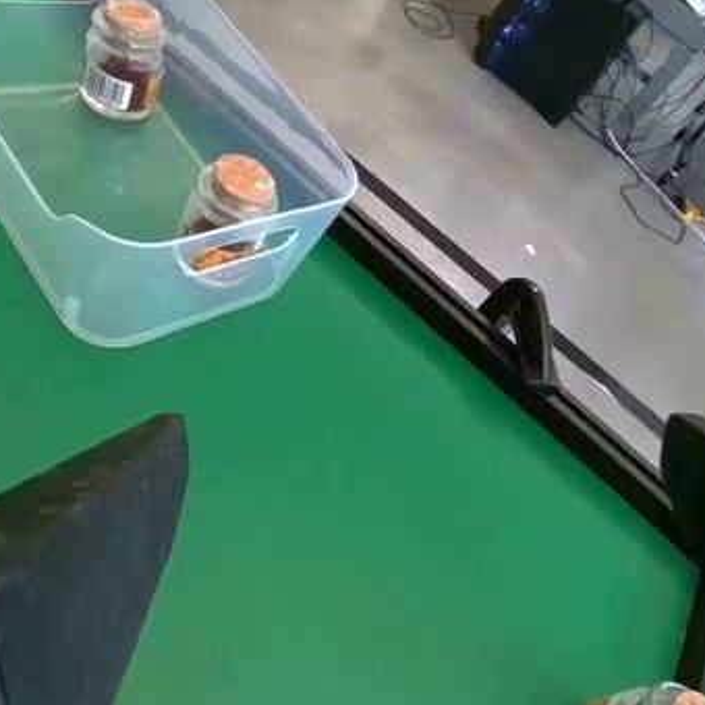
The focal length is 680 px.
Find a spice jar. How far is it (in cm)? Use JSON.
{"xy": [125, 38], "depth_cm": 36.0}
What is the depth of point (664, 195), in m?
2.65
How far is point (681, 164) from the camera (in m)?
2.67
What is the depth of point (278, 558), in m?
0.28
